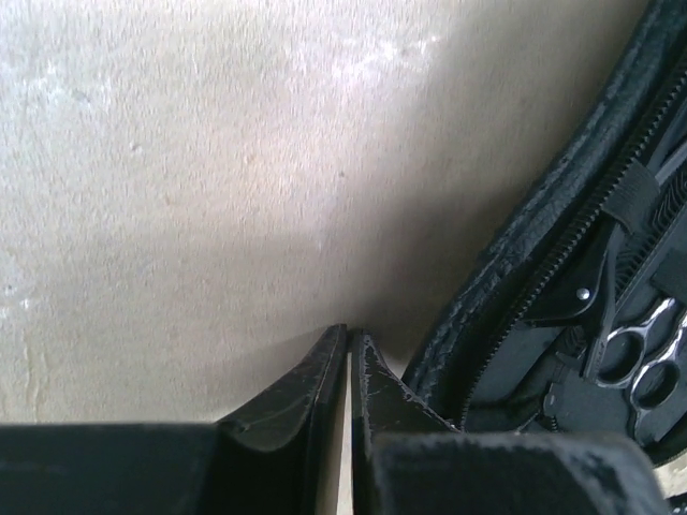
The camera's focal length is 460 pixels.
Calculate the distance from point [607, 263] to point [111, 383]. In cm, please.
16.0
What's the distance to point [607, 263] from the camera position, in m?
0.147
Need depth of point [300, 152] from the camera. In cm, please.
12.9
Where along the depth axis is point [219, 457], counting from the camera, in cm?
3.8
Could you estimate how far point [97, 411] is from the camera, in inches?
5.5
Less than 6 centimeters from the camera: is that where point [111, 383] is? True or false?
False.
